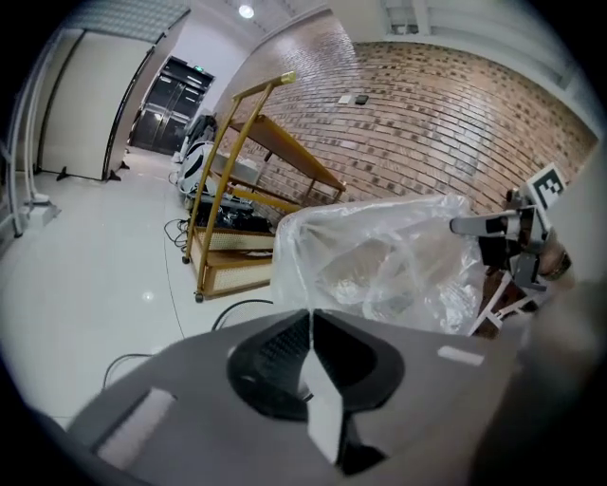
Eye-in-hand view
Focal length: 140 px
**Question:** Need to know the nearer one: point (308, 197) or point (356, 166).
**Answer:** Point (356, 166)

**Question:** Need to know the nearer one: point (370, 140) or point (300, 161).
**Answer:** Point (300, 161)

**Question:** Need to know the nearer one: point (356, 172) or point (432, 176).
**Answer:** Point (432, 176)

